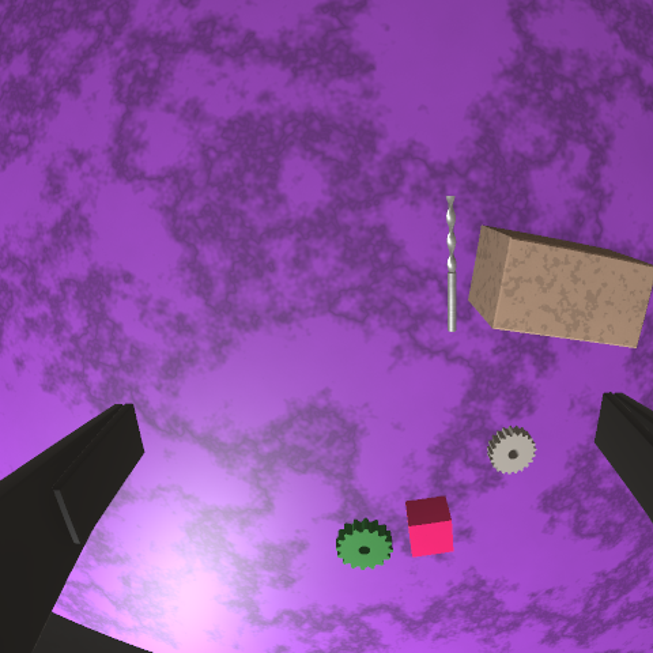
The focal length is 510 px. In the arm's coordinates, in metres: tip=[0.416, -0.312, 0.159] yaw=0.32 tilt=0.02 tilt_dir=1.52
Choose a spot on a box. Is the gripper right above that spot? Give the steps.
Box: pixel (559, 287)
Where the gripper would land: (362, 278)
Offset right in the picture ≈ 0.086 m
Offset up in the picture ≈ 0.006 m
Picture right, in the arm's axes = (cos(yaw), sin(yaw)) = (cos(0.32), sin(0.32)) = (0.949, 0.315)
Picture up, in the arm's axes = (-sin(yaw), cos(yaw)) = (-0.315, 0.949)
Move = offset right × picture right + offset up × picture up = 0.086 × (0.949, 0.315) + 0.006 × (-0.315, 0.949) = (0.080, 0.033) m
Target = tip + move = (0.416, -0.312) + (0.080, 0.033) = (0.496, -0.279) m
Length of the move = √(0.080² + 0.033²) = 0.087 m
Lined up (within 0.02 m)? 0.087 ≥ 0.02, so no
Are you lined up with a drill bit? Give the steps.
Drill bit: pixel (452, 268)
Where the gripper would land: (362, 278)
Offset right in the picture ≈ 0.046 m
Offset up in the picture ≈ 0.006 m
Picture right, in the arm's axes = (cos(yaw), sin(yaw)) = (cos(0.32), sin(0.32)) = (0.949, 0.315)
Picture up, in the arm's axes = (-sin(yaw), cos(yaw)) = (-0.315, 0.949)
Move = offset right × picture right + offset up × picture up = 0.046 × (0.949, 0.315) + 0.006 × (-0.315, 0.949) = (0.042, 0.020) m
Target = tip + move = (0.416, -0.312) + (0.042, 0.020) = (0.458, -0.292) m
Length of the move = √(0.042² + 0.020²) = 0.047 m
Lined up (within 0.02 m)? 0.047 ≥ 0.02, so no
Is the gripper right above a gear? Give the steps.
Gear: pixel (510, 449)
Where the gripper would land: (362, 278)
Offset right in the picture ≈ 0.084 m
Offset up in the picture ≈ -0.100 m
Picture right, in the arm's axes = (cos(yaw), sin(yaw)) = (cos(0.32), sin(0.32)) = (0.949, 0.315)
Picture up, in the arm's axes = (-sin(yaw), cos(yaw)) = (-0.315, 0.949)
Move = offset right × picture right + offset up × picture up = 0.084 × (0.949, 0.315) + (-0.100) × (-0.315, 0.949) = (0.111, -0.068) m
Target = tip + move = (0.416, -0.312) + (0.111, -0.068) = (0.527, -0.380) m
Length of the move = √(0.111² + (-0.068)²) = 0.130 m
Lined up (within 0.02 m)? 0.130 ≥ 0.02, so no
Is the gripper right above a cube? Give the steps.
Cube: pixel (429, 525)
Where the gripper would land: (362, 278)
Offset right in the picture ≈ 0.034 m
Offset up in the picture ≈ -0.141 m
Picture right, in the arm's axes = (cos(yaw), sin(yaw)) = (cos(0.32), sin(0.32)) = (0.949, 0.315)
Picture up, in the arm's axes = (-sin(yaw), cos(yaw)) = (-0.315, 0.949)
Move = offset right × picture right + offset up × picture up = 0.034 × (0.949, 0.315) + (-0.141) × (-0.315, 0.949) = (0.077, -0.123) m
Target = tip + move = (0.416, -0.312) + (0.077, -0.123) = (0.493, -0.435) m
Length of the move = √(0.077² + (-0.123)²) = 0.145 m
Lined up (within 0.02 m)? 0.145 ≥ 0.02, so no
